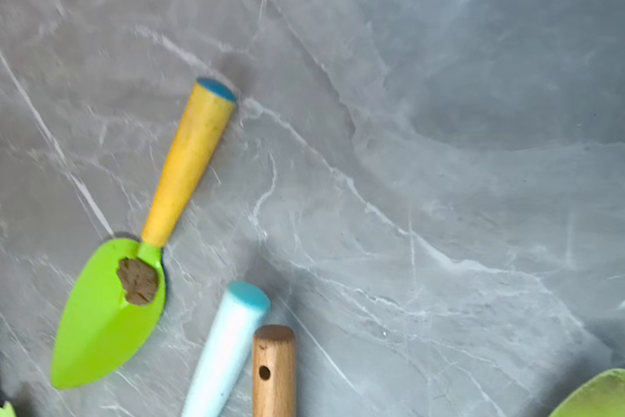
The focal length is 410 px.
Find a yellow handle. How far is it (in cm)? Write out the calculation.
Position in the image: (211, 99)
Opposite edges: (148, 244), (219, 84)
Span in pixels = √((219 − 148)² + (244 − 84)²) = 175 px
Physical span ≈ 10.3 cm
Depth = focal length × physical span / span in pixels = 410 × 10.3 / 175 = 24.1 cm
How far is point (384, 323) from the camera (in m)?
0.211
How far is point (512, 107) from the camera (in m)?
0.201
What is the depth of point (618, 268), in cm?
17.7
